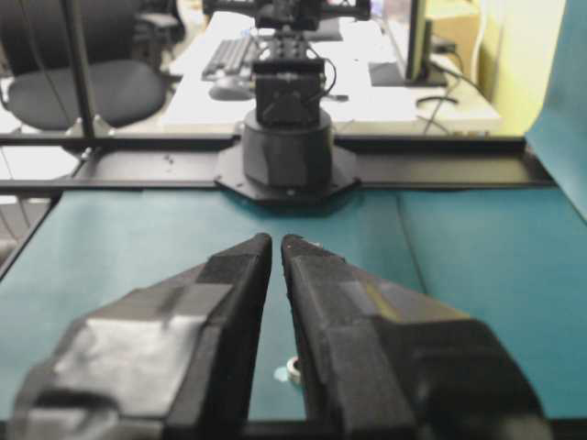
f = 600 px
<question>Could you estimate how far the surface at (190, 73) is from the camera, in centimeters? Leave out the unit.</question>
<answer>128.5</answer>
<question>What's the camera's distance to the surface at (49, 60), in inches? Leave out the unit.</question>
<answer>75.3</answer>
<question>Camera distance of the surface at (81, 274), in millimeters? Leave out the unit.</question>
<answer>626</answer>
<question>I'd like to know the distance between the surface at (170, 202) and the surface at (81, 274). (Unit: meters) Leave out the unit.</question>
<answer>0.173</answer>
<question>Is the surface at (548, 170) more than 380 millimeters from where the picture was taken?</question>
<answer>yes</answer>
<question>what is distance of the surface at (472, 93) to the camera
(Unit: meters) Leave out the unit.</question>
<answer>1.205</answer>
